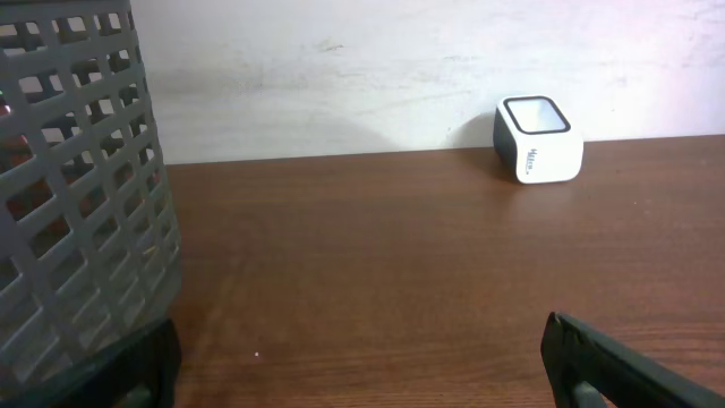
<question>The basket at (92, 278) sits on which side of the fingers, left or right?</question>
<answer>Left</answer>
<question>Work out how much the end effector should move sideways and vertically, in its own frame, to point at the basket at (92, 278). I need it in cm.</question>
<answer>16.3 cm left, 6.4 cm down</answer>
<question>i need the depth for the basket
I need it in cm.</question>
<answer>21.9 cm</answer>
